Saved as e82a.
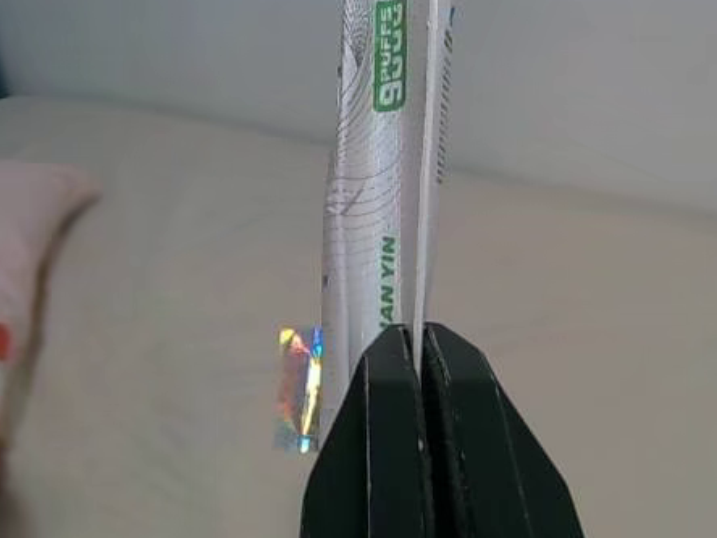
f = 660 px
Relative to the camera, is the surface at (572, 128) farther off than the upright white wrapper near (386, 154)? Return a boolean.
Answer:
True
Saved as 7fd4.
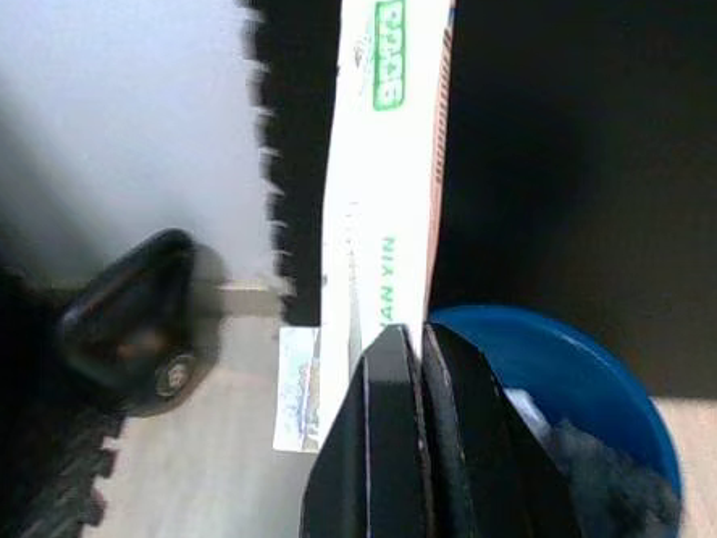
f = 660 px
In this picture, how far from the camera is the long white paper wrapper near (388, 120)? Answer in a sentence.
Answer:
Seen from the camera, the long white paper wrapper near (388, 120) lies at a depth of 4.7 inches.
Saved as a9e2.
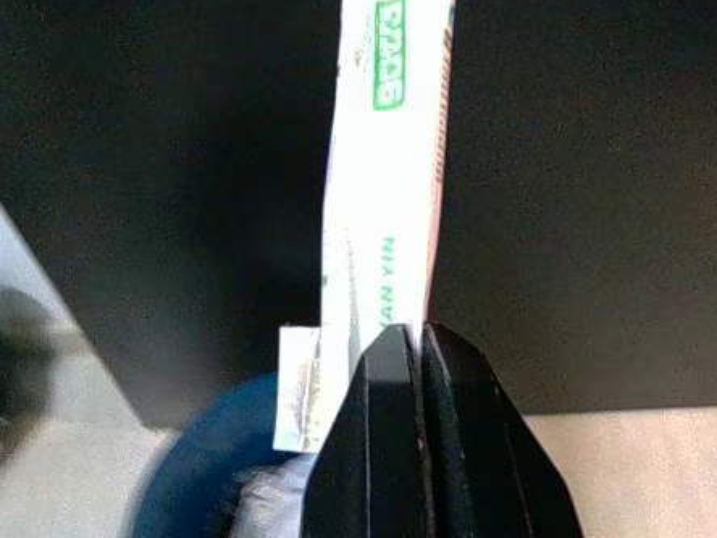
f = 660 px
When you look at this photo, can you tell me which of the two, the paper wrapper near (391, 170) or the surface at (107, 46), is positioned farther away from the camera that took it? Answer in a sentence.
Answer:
In terms of distance to the camera, between the paper wrapper near (391, 170) and the surface at (107, 46) the larger belongs to the surface at (107, 46).
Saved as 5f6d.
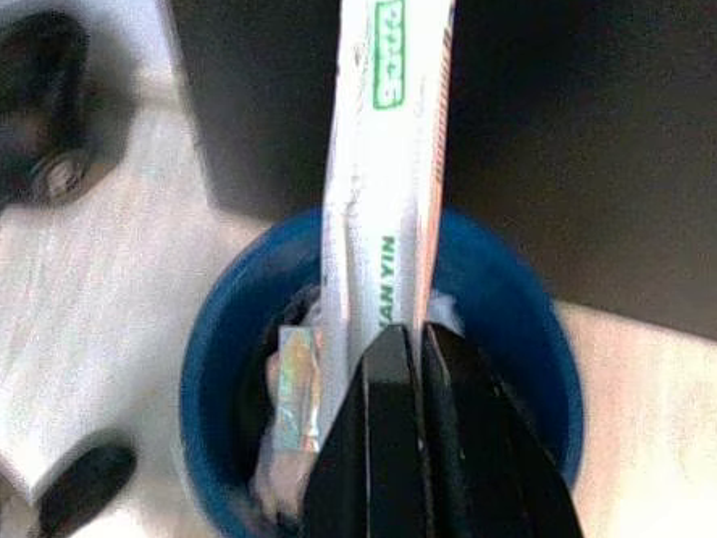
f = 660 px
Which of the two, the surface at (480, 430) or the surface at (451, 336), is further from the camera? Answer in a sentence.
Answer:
As for the surface at (480, 430) and the surface at (451, 336), the farther away is the surface at (451, 336).
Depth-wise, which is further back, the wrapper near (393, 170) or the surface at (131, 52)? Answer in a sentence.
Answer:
Between the wrapper near (393, 170) and the surface at (131, 52), the more distant from the lens is the surface at (131, 52).
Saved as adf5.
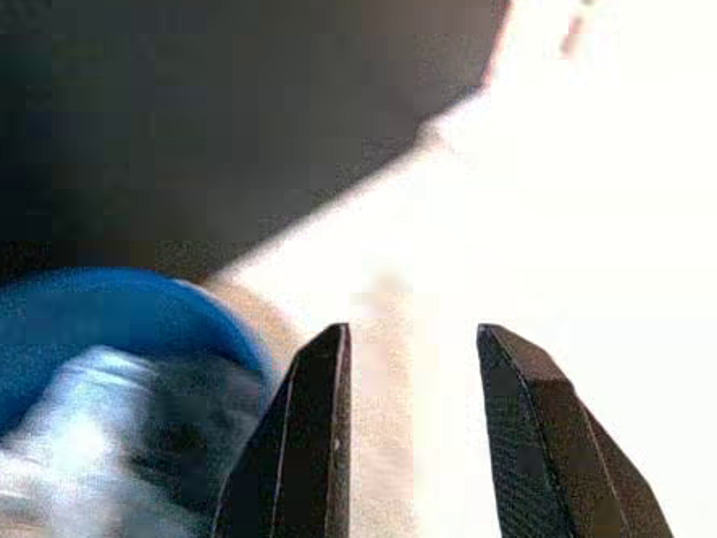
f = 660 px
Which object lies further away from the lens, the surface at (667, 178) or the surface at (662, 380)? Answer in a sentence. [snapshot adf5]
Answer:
Depth comparison of the surface at (667, 178) and the surface at (662, 380): the farther is the surface at (667, 178).
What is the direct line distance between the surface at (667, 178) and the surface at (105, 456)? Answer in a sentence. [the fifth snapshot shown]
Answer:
The 3D distance between the surface at (667, 178) and the surface at (105, 456) comes to 33.0 inches.
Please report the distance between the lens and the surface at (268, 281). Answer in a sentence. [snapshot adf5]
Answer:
The camera is separated from the surface at (268, 281) by 32.8 inches.
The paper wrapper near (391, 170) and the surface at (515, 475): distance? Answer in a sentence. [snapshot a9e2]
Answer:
Taking depth into account, the paper wrapper near (391, 170) and the surface at (515, 475) are 2.5 inches apart.
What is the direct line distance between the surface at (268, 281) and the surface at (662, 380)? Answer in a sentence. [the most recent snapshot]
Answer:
The distance of the surface at (268, 281) from the surface at (662, 380) is about 19.9 inches.
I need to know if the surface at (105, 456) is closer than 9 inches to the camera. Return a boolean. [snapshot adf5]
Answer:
False
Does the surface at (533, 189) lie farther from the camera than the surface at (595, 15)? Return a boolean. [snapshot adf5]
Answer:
False
